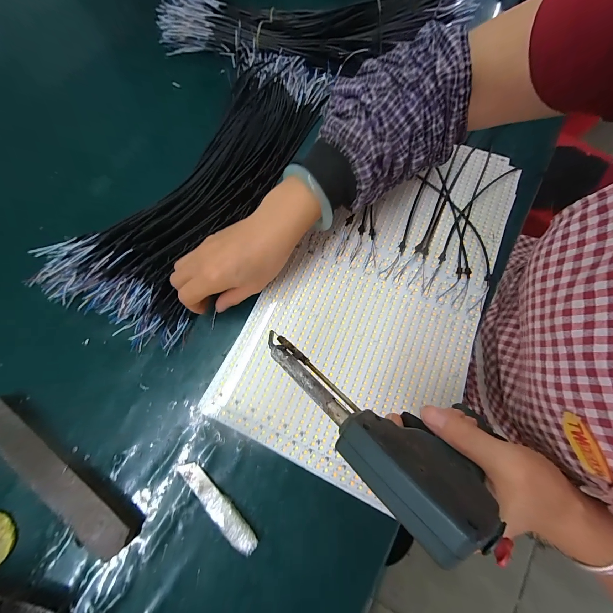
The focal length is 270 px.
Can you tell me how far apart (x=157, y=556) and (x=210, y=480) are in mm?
80

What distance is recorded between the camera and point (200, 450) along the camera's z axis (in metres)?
0.287

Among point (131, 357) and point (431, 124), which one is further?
point (131, 357)

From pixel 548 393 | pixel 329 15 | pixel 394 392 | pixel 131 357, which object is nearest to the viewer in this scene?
pixel 548 393

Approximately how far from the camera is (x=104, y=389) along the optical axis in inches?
11.96

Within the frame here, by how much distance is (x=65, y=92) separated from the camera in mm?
622

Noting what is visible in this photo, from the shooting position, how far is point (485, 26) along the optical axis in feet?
0.719

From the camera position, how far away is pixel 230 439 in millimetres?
296

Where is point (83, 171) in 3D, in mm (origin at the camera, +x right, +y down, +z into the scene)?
(-606, -368, 732)

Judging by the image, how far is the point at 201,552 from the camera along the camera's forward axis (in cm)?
26.5

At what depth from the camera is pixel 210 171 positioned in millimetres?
337

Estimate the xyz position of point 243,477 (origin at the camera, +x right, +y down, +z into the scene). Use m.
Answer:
(-0.066, 0.178, 0.281)

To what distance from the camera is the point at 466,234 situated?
335 mm

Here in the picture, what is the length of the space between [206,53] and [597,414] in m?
0.658

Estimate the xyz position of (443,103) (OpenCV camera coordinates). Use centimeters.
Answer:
(11.6, -17.2, 22.8)

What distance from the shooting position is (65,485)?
0.266 meters

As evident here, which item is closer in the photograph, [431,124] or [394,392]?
[431,124]

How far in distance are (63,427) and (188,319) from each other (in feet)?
0.564

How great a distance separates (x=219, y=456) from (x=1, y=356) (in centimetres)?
27.9

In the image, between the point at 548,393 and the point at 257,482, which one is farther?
the point at 257,482

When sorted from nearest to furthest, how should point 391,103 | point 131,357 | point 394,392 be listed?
point 391,103 → point 394,392 → point 131,357

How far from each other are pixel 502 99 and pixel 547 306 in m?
0.179

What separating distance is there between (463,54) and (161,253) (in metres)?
0.337
